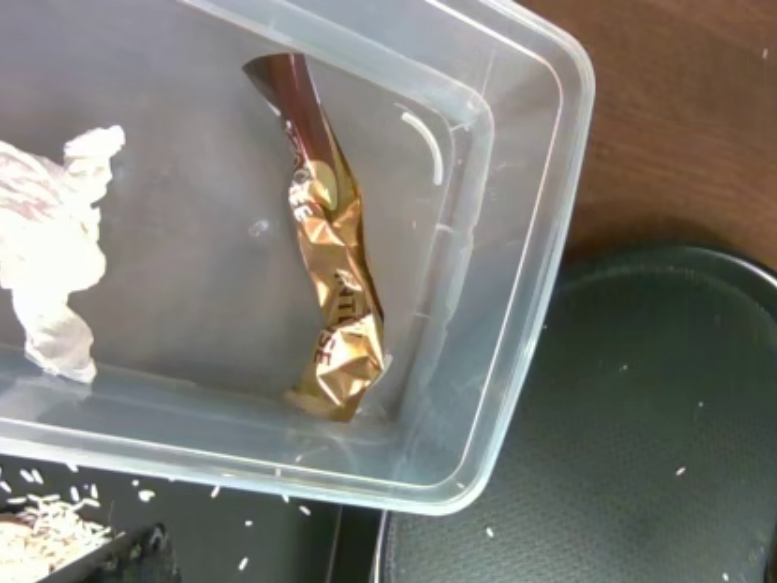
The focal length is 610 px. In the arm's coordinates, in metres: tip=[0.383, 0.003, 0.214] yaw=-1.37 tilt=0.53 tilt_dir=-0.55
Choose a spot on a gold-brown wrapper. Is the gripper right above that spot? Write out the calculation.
Gold-brown wrapper: at (345, 368)
Where the gripper would land: (314, 379)
Offset right in the image ≈ 0.013 m
Offset up in the image ≈ 0.005 m
Image right, in the arm's axes = (cos(yaw), sin(yaw)) = (cos(-1.37), sin(-1.37)) = (0.199, -0.980)
Image up, in the arm's axes = (-sin(yaw), cos(yaw)) = (0.980, 0.199)
Move = offset right × image right + offset up × image up = 0.013 × (0.199, -0.980) + 0.005 × (0.980, 0.199) = (0.007, -0.012) m
Goal = tip + move = (0.383, 0.003) + (0.007, -0.012) = (0.390, -0.009) m
Length of the move = √(0.007² + (-0.012)²) = 0.014 m
Lined up (within 0.02 m)? 0.014 < 0.02, so yes
